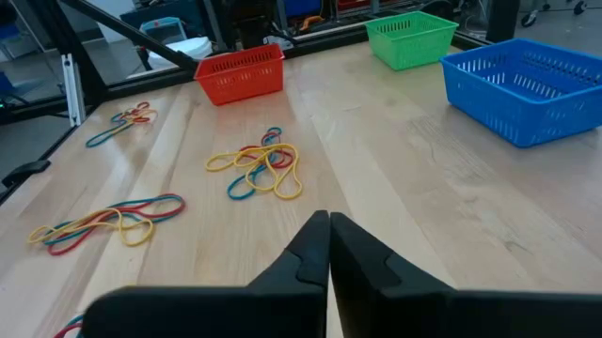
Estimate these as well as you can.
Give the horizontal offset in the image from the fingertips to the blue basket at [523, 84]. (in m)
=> right 0.266 meters
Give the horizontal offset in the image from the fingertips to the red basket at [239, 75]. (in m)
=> left 0.115 meters
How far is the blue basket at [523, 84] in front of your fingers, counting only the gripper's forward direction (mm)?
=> 299 millimeters
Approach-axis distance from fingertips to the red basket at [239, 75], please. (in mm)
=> 422 millimeters
